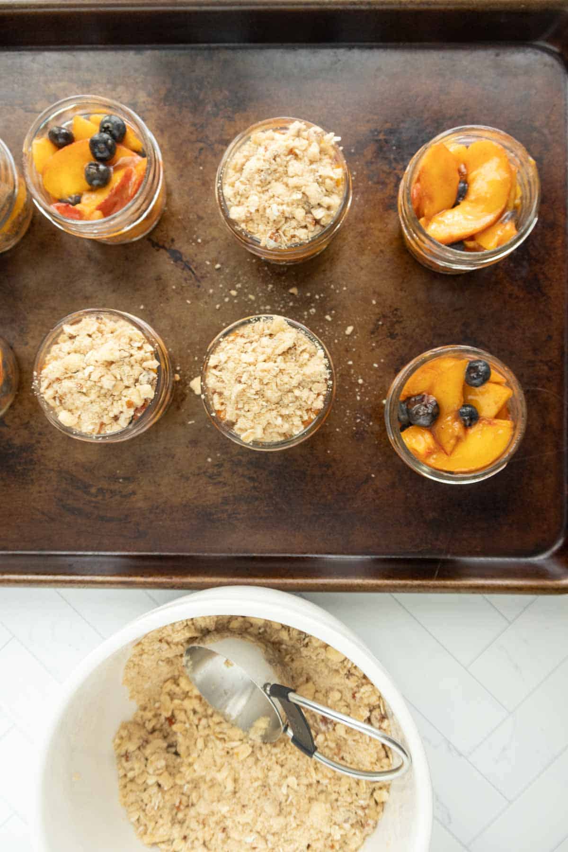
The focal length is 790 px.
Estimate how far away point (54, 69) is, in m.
0.457
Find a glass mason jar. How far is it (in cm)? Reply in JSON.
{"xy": [134, 208], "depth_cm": 42.1}
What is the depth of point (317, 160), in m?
0.418
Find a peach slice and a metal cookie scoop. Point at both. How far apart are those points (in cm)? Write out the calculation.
Peach slice: pixel (477, 195), depth ≈ 41.9 cm
Metal cookie scoop: pixel (271, 701), depth ≈ 45.0 cm
Difference across the image ≈ 30.2 cm
Depth difference = 45.0 - 41.9 = 3.1 cm
Total distance = √(difference across the image² + depth difference²) = √(30.2² + 3.1²) = 30.4 cm
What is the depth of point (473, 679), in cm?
50.2
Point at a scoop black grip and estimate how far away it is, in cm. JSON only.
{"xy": [295, 719], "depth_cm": 44.7}
